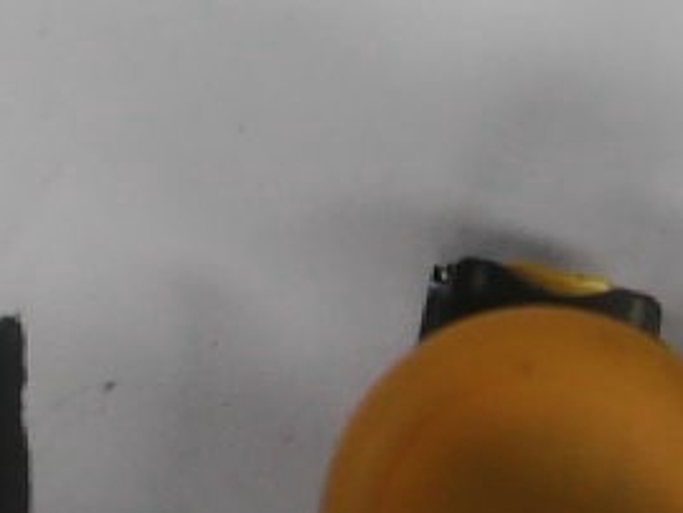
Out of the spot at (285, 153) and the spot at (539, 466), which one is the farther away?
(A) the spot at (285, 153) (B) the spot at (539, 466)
A
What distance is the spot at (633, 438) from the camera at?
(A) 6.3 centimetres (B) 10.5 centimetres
B
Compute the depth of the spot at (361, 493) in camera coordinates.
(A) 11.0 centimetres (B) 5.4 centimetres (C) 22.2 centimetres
A
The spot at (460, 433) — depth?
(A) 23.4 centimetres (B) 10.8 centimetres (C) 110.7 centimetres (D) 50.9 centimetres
B
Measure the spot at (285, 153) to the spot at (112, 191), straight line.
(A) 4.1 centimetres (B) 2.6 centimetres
B
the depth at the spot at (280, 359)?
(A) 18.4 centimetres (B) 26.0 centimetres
A
